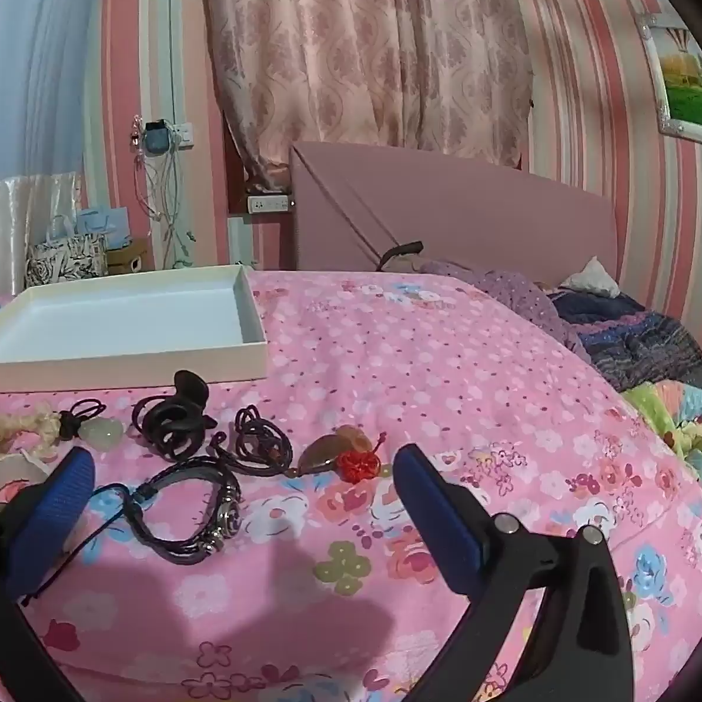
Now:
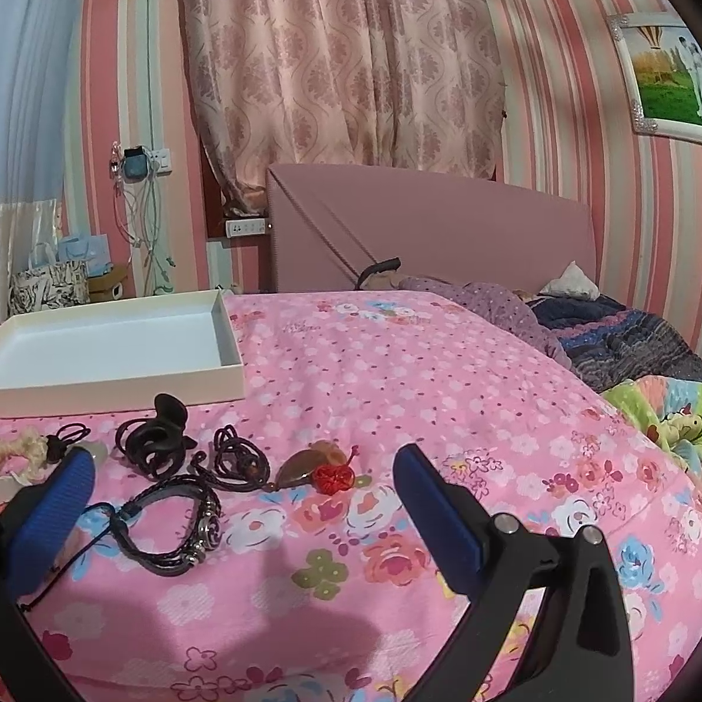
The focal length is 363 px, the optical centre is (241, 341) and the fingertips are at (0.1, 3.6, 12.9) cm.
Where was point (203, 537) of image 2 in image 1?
[222, 525]
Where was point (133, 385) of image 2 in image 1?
[152, 360]
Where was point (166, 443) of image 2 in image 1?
[184, 422]
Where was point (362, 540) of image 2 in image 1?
[386, 532]
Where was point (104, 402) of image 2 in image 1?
[122, 377]
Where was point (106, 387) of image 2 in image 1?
[123, 361]
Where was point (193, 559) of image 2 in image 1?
[210, 547]
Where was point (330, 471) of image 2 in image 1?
[355, 458]
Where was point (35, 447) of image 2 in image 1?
[47, 423]
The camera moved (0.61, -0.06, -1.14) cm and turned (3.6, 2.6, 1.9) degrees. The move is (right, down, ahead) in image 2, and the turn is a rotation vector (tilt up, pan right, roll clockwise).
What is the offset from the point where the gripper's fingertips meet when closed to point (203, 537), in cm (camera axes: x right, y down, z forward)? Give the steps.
Same point in image 1: (222, 525)
Lens distortion: too large to triangulate
Depth: about 17.0 cm
Right of the camera: about -2.0 cm
Down from the camera: about 10.3 cm
From the fingertips = (right, down, depth) - fingertips = (-2.0, 10.3, 17.0) - (0.1, 3.6, 12.9) = (-2.1, 6.7, 4.1) cm
Would the fingertips close on that exact spot? no
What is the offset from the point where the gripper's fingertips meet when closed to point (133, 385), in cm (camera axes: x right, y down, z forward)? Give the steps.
Same point in image 1: (152, 360)
Lens distortion: small
Without the rotation = (152, 360) rotated by (-3.6, -2.6, -1.9) degrees = (135, 387)
Shift in x = 135 - 133 = 2 px, too small to triangulate
Depth: about 28.3 cm
Right of the camera: about -8.7 cm
Down from the camera: about 3.5 cm
From the fingertips = (right, down, depth) - fingertips = (-8.7, 3.5, 28.3) - (0.1, 3.6, 12.9) = (-8.8, -0.1, 15.4) cm
Would the fingertips close on that exact spot? no
